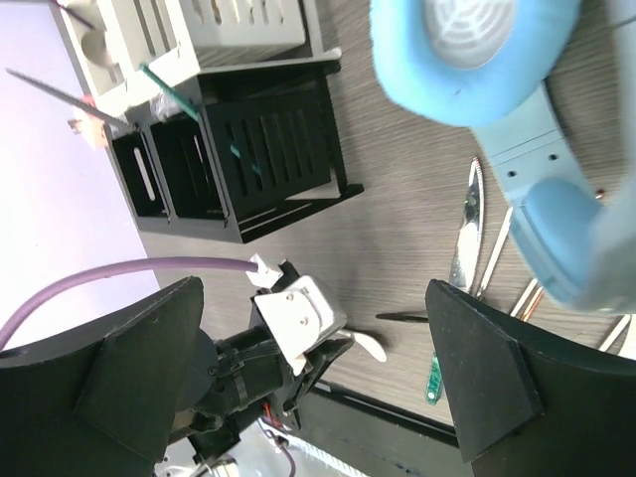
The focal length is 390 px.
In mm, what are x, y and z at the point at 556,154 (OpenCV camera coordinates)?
(129, -45, 210)

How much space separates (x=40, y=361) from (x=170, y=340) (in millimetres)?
52

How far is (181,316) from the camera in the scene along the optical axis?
12.6 cm

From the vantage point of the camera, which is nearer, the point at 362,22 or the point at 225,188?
the point at 225,188

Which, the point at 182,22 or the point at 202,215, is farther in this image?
the point at 202,215

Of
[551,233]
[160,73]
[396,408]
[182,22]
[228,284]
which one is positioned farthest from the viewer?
[228,284]

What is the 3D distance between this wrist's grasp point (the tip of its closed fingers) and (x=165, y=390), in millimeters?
62

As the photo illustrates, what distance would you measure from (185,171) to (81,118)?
1.333ft

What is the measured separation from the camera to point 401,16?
0.185 m

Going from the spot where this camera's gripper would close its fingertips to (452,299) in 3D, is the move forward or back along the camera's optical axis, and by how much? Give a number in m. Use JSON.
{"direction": "back", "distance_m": 0.029}

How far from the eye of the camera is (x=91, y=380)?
0.254ft

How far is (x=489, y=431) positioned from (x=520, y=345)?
1.07 inches

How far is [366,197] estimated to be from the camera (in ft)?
1.114

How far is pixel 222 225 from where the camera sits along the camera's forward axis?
0.868 feet

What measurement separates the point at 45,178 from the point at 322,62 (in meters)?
0.651

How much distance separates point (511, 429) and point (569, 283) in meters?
0.092

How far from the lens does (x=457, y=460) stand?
1.224 ft

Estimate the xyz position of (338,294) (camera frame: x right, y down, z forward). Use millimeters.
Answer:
(20, 60, 414)

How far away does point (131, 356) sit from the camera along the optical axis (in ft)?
0.306

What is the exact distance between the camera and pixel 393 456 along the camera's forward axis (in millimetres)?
444

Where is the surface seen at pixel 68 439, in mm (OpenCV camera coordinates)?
(-47, 37, 71)

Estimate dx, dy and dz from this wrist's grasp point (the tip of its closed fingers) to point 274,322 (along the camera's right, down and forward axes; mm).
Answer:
(-28, 39, 116)

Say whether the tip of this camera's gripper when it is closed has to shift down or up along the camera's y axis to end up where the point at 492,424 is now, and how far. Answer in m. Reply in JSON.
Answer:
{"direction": "down", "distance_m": 0.027}

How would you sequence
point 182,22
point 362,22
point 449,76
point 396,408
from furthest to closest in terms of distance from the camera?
point 396,408 → point 362,22 → point 182,22 → point 449,76

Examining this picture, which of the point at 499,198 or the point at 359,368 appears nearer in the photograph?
the point at 499,198

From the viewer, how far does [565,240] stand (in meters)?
0.164

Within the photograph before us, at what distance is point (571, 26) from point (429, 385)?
0.968 feet
